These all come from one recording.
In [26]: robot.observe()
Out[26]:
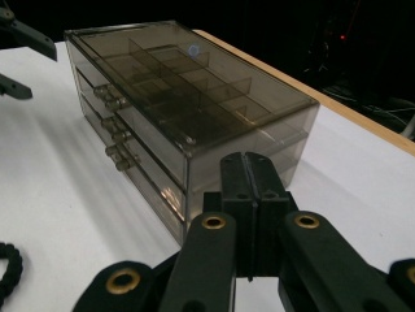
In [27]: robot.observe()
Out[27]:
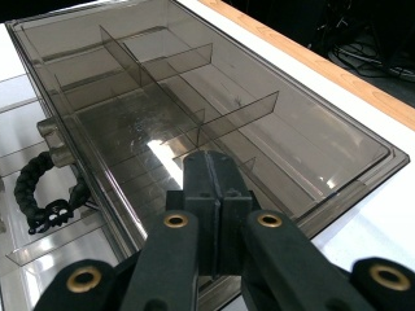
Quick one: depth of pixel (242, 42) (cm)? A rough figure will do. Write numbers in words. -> forty-one centimetres
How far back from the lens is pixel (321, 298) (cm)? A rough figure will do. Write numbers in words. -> five centimetres
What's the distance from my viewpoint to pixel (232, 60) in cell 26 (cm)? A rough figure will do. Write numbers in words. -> thirty centimetres
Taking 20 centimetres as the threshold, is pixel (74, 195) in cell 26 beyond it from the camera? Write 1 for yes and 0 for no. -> 1
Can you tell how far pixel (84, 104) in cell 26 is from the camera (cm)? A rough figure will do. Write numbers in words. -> thirty-four centimetres
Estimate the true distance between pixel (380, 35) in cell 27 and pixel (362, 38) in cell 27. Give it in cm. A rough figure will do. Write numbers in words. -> thirty centimetres
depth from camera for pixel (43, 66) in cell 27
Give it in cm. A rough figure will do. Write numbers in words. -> sixteen centimetres
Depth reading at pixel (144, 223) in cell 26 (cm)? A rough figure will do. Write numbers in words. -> twenty-five centimetres
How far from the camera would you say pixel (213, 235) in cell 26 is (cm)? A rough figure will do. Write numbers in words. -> six centimetres
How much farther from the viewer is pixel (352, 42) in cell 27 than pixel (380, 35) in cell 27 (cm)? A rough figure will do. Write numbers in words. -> twenty-seven centimetres
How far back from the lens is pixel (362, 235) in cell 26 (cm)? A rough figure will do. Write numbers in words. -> twenty-six centimetres
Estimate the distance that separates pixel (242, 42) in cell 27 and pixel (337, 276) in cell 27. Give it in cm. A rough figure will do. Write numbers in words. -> forty centimetres
